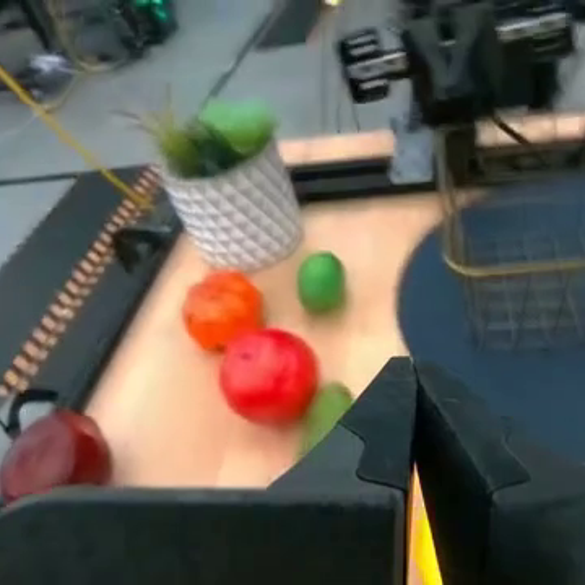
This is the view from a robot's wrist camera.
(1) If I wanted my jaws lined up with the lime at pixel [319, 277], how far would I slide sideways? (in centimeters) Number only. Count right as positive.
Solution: -5.3
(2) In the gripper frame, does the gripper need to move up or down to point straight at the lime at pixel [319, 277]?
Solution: down
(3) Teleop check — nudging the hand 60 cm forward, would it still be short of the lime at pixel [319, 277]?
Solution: No.
